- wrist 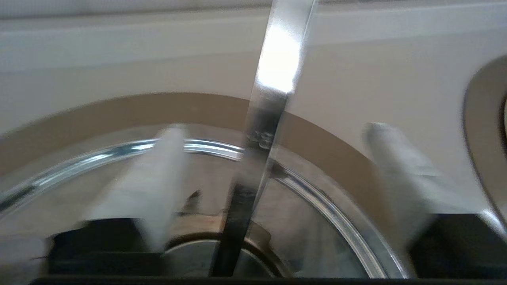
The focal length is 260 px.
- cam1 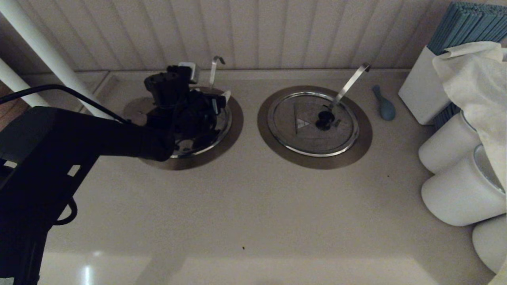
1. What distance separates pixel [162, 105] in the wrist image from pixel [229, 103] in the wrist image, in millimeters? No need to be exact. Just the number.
49
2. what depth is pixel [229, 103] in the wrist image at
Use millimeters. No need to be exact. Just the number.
192
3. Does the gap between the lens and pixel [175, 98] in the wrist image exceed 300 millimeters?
No
